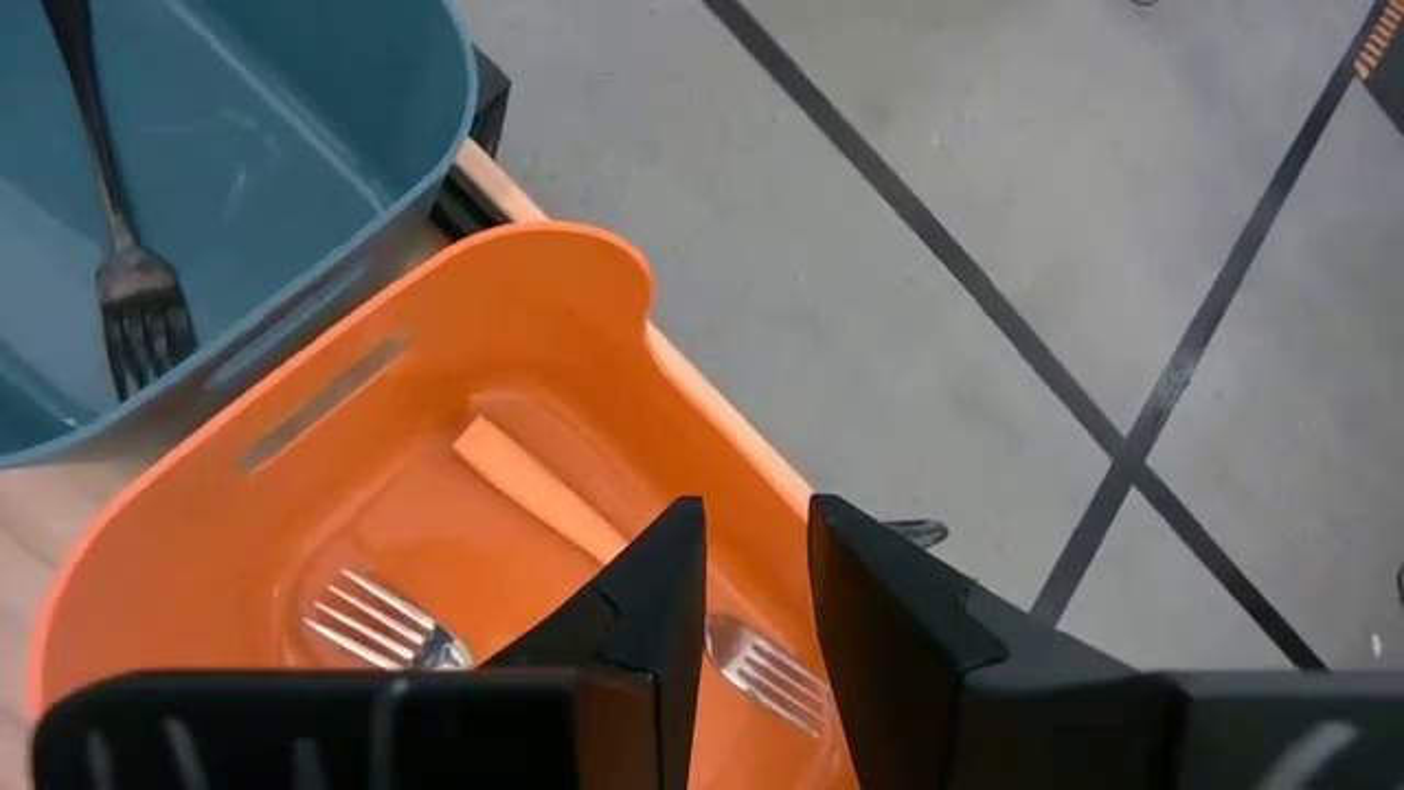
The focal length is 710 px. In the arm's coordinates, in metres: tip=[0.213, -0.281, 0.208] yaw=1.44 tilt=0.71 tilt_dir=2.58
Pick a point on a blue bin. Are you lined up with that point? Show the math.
Blue bin: at (290, 102)
Spot straight below the gripper: (553, 570)
Gap right in the picture ≈ -0.123 m
Gap up in the picture ≈ 0.189 m
Picture right, in the arm's axes = (cos(yaw), sin(yaw)) = (cos(1.44), sin(1.44)) = (0.130, 0.991)
Picture up, in the arm's axes = (-sin(yaw), cos(yaw)) = (-0.991, 0.130)
Move = gap right · picture right + gap up · picture up = -0.123 · (0.130, 0.991) + 0.189 · (-0.991, 0.130) = (-0.203, -0.097) m
Goal = tip + move = (0.213, -0.281) + (-0.203, -0.097) = (0.010, -0.378) m
Length of the move = √((-0.203)² + (-0.097)²) = 0.225 m
Lined up (within 0.02 m)? 0.225 ≥ 0.02, so no
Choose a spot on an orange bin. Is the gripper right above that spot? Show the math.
Orange bin: at (319, 483)
Spot straight below the gripper: (553, 570)
Gap right in the picture ≈ -0.088 m
Gap up in the picture ≈ 0.028 m
Picture right, in the arm's axes = (cos(yaw), sin(yaw)) = (cos(1.44), sin(1.44)) = (0.130, 0.991)
Picture up, in the arm's axes = (-sin(yaw), cos(yaw)) = (-0.991, 0.130)
Move = gap right · picture right + gap up · picture up = -0.088 · (0.130, 0.991) + 0.028 · (-0.991, 0.130) = (-0.039, -0.084) m
Goal = tip + move = (0.213, -0.281) + (-0.039, -0.084) = (0.174, -0.365) m
Length of the move = √((-0.039)² + (-0.084)²) = 0.093 m
Lined up (within 0.02 m)? 0.093 ≥ 0.02, so no
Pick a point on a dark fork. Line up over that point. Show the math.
Dark fork: at (148, 330)
Spot straight below the gripper: (553, 570)
Gap right in the picture ≈ -0.155 m
Gap up in the picture ≈ 0.083 m
Picture right, in the arm's axes = (cos(yaw), sin(yaw)) = (cos(1.44), sin(1.44)) = (0.130, 0.991)
Picture up, in the arm's axes = (-sin(yaw), cos(yaw)) = (-0.991, 0.130)
Move = gap right · picture right + gap up · picture up = -0.155 · (0.130, 0.991) + 0.083 · (-0.991, 0.130) = (-0.102, -0.143) m
Goal = tip + move = (0.213, -0.281) + (-0.102, -0.143) = (0.111, -0.424) m
Length of the move = √((-0.102)² + (-0.143)²) = 0.176 m
Already lined up (within 0.02 m)? 0.176 ≥ 0.02, so no
